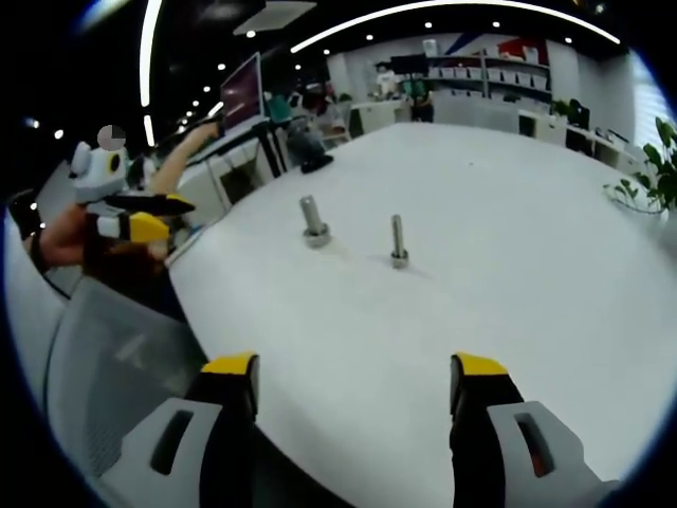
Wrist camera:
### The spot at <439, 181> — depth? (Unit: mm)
388 mm.

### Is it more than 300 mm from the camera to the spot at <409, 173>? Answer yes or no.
Yes.

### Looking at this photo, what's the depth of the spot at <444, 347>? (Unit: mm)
163 mm.

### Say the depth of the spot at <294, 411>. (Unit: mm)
147 mm.

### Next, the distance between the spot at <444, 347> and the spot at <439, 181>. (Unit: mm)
331 mm.

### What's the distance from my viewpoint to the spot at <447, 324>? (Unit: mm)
178 mm.

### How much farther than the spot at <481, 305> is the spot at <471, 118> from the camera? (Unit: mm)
605 mm.

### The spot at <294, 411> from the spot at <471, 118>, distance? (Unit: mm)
1196 mm.

